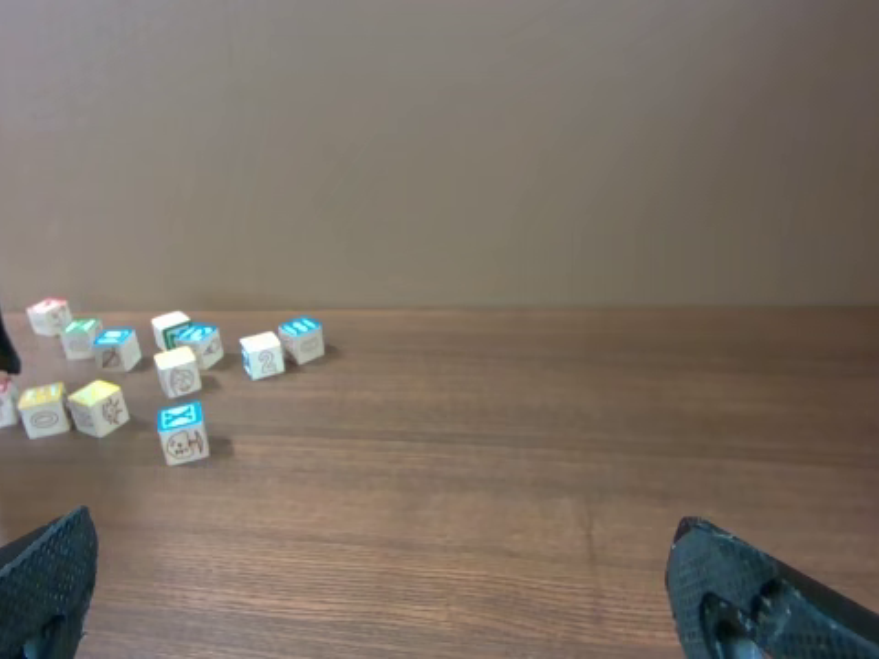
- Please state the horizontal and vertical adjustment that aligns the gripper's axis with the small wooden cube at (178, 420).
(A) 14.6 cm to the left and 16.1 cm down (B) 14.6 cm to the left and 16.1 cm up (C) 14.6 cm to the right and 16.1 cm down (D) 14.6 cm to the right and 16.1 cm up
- (A)
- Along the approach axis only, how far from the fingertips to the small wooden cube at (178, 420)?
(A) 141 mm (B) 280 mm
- (B)
